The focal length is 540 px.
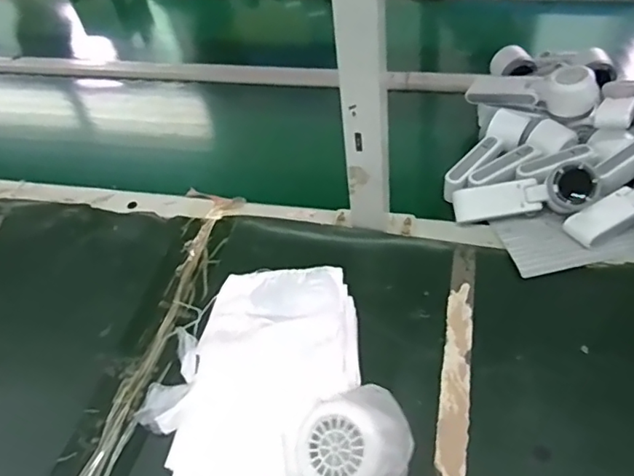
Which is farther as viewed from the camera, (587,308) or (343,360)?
(587,308)

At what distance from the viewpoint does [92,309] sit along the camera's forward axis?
2.075ft

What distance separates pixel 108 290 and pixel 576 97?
62.6 centimetres

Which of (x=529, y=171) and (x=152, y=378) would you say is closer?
(x=152, y=378)

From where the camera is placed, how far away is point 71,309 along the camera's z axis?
0.635 m

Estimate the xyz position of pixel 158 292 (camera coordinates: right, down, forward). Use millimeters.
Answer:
(-183, 63, 632)

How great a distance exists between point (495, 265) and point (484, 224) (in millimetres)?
62

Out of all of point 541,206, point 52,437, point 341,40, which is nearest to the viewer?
point 341,40

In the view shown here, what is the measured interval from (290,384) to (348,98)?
27.4 cm

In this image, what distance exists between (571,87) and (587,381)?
14.59 inches

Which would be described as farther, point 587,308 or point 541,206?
point 541,206

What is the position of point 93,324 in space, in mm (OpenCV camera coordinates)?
(-251, 97, 620)

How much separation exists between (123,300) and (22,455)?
0.180 metres

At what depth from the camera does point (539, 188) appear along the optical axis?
63.7cm

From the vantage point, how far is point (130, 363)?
0.579 meters

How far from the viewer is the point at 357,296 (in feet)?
1.931

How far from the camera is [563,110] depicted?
68.8 centimetres

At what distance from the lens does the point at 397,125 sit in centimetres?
126.9

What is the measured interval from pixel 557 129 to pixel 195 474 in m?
0.581

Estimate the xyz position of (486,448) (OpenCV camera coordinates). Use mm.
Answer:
(151, 187, 476)

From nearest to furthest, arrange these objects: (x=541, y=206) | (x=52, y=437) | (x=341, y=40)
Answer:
(x=341, y=40) < (x=52, y=437) < (x=541, y=206)

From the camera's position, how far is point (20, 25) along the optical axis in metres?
1.819

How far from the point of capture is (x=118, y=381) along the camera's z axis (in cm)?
56.6
